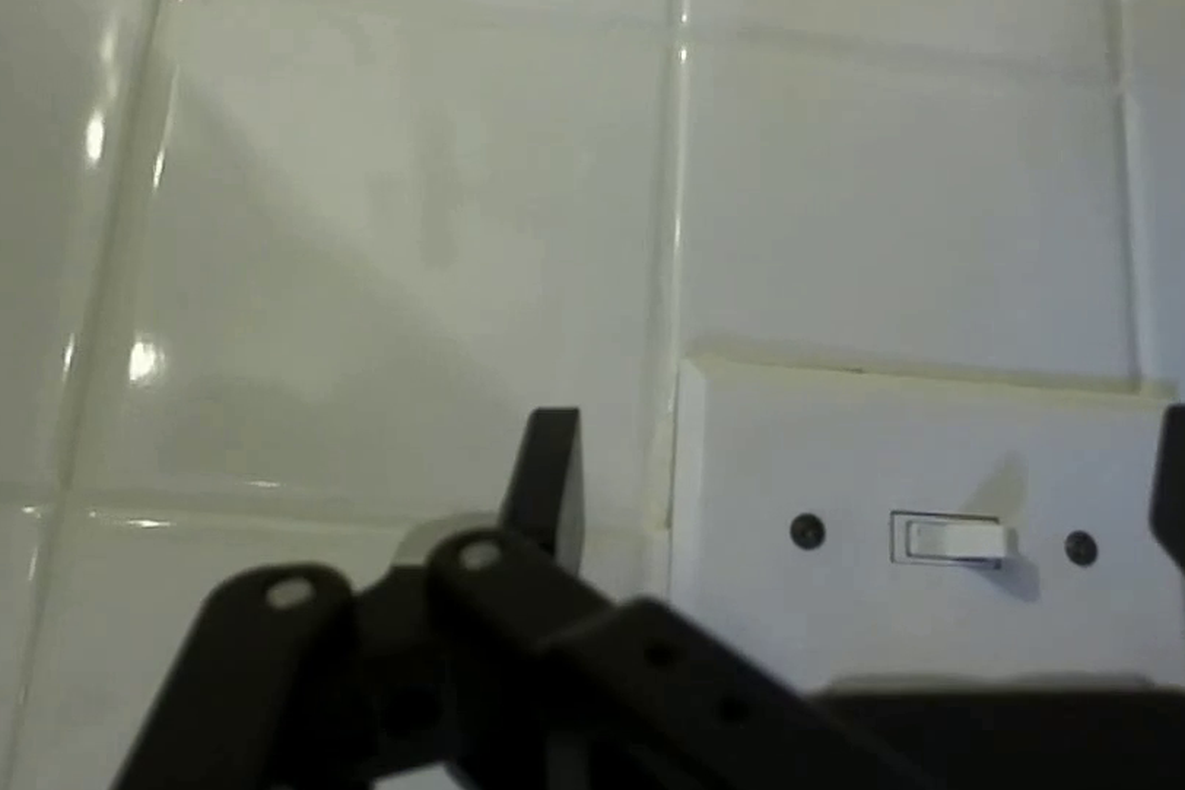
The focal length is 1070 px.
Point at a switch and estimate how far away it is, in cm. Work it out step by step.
Position in the image: (936, 536)
Edge pixels: (892, 536), (1010, 543)
Span in pixels = sqrt((1010 - 892)^2 + (543 - 536)^2) = 118 px
True span ≈ 2.4 cm
Distance = focal length * true span / span in pixels = 1070 * 2.4 / 118 = 21.8 cm
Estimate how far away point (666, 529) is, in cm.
22.1
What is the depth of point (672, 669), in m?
0.089
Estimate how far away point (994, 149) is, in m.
0.254
